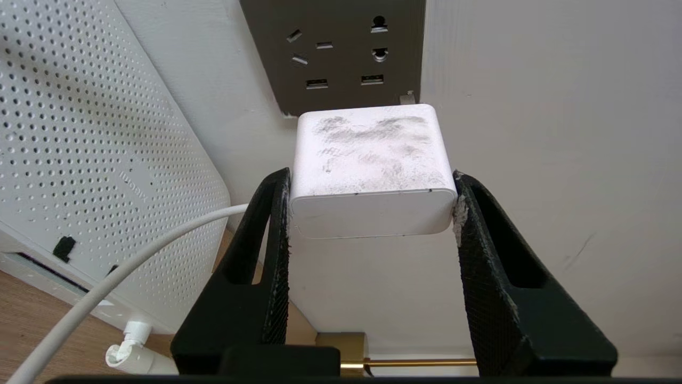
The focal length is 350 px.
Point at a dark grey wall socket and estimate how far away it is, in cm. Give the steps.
Position in the image: (339, 46)
Endpoints: (260, 57), (421, 57)
Size in the image = 421 - 260 = 161 px
Actual size ≈ 7.9 cm
Depth = focal length · actual size / size in the image = 350 · 7.9 / 161 = 17.2 cm
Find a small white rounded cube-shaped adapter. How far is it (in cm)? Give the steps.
Position in the image: (373, 184)
Endpoints: (293, 175), (450, 167)
Size in the image = √((450 - 293)² + (175 - 167)²) = 157 px
Actual size ≈ 5.6 cm
Depth = focal length · actual size / size in the image = 350 · 5.6 / 157 = 12.5 cm
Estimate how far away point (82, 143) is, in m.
0.155
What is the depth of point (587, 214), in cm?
29.9
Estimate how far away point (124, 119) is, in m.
0.181
